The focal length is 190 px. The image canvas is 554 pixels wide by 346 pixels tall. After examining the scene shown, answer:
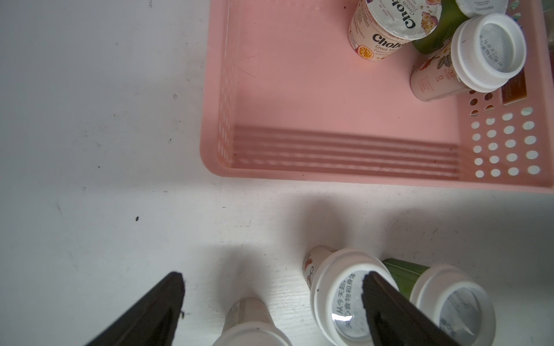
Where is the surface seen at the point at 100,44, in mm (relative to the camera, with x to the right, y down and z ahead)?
(-191, -129, 214)

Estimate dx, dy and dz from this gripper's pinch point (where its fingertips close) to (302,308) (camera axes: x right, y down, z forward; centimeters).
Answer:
(3.2, 9.5, 12.2)

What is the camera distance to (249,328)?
146mm

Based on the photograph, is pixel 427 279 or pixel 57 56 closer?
pixel 427 279

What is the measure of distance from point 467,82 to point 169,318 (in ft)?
1.000

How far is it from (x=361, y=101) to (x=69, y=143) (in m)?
0.333

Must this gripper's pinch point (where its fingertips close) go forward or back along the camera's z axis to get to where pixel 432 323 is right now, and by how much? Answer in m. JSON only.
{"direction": "back", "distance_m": 0.031}

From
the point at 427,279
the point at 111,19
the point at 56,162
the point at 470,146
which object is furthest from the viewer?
the point at 470,146

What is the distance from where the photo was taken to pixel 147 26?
22.4 centimetres

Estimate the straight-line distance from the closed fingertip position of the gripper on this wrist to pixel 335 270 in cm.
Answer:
7.5

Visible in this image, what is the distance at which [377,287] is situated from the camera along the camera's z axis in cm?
8.5

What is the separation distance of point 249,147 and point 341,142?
0.114 metres

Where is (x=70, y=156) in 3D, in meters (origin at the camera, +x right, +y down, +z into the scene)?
(-0.208, -0.011, 0.198)

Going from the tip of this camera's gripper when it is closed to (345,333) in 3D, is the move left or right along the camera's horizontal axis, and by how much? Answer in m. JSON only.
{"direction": "right", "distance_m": 0.053}

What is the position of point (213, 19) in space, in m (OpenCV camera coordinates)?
(-0.046, -0.108, 0.149)

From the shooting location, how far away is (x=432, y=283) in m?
0.165

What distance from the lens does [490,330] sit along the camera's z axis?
16.0cm

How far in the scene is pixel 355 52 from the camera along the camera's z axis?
0.845 ft

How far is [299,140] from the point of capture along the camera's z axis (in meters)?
0.234

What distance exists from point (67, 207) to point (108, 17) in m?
0.199

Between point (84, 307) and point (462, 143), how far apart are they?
1.552 feet

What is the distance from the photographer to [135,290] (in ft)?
0.638

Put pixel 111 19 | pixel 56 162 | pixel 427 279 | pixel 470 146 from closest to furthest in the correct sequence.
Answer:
pixel 427 279, pixel 56 162, pixel 111 19, pixel 470 146

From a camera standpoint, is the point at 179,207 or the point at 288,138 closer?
the point at 179,207

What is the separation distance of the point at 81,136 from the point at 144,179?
0.247ft

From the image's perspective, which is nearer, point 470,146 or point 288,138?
point 288,138

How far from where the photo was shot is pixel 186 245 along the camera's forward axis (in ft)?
0.675
